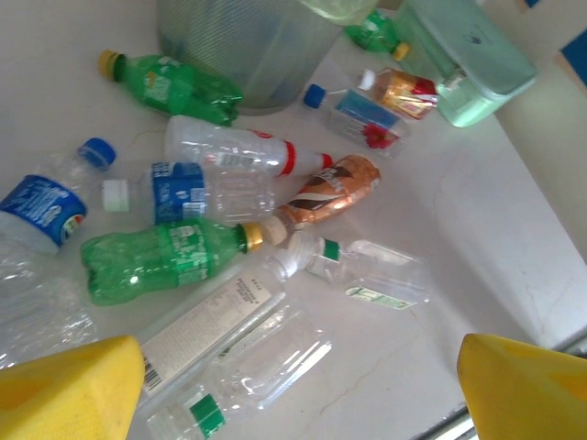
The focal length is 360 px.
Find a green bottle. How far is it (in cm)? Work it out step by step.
Position in the image: (170, 256)
Edges: (88, 274), (261, 235)
Apparent span = sqrt((261 - 88)^2 + (274 - 235)^2) = 177 px
Actual span ≈ 15.7 cm
Depth = focal length * actual span / apparent span = 360 * 15.7 / 177 = 31.9 cm
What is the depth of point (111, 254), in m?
0.292
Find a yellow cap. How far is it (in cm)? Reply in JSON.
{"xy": [402, 49], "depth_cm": 63.9}
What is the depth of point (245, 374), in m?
0.308
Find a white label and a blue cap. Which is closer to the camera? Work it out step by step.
White label: at (180, 343), depth ≈ 28.1 cm
Blue cap: at (96, 150), depth ≈ 34.5 cm
Comparison: 28.1 < 34.5
Closer: white label
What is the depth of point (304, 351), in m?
0.328
